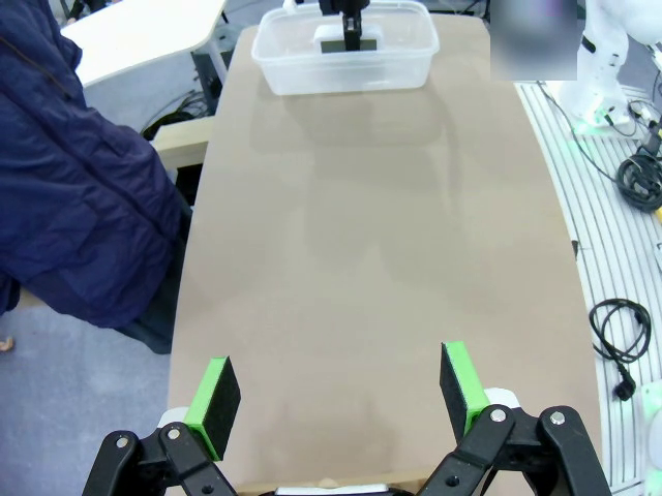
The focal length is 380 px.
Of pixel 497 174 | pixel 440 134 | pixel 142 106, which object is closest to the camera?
pixel 497 174

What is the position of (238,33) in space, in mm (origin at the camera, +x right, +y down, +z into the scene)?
(-452, -1035, 1522)

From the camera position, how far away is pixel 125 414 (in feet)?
4.31

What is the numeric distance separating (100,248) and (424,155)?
1.769ft

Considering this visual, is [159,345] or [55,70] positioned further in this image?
[159,345]

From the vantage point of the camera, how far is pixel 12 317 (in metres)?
1.55

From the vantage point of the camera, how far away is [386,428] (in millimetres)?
425

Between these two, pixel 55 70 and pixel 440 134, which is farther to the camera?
pixel 440 134

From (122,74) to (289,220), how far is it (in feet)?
8.48

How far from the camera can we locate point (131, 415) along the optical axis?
51.56 inches

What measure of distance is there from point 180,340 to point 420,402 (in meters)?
0.34

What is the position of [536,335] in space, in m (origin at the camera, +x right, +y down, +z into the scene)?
(0.273, 0.111, 0.452)

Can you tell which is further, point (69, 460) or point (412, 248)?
point (69, 460)

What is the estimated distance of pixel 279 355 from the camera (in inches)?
18.70

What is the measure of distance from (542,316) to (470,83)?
1.523 ft

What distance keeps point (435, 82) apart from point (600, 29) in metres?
0.41

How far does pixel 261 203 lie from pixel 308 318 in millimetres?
202

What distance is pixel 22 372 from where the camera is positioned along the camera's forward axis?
4.621 ft

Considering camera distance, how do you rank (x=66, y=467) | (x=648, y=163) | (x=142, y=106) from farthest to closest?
(x=142, y=106) > (x=66, y=467) > (x=648, y=163)

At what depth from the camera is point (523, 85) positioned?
828 mm

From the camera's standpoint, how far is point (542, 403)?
413 mm

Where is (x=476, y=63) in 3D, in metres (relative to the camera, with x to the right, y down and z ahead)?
(0.296, -0.397, 0.679)

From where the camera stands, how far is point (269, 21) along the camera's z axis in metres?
0.64
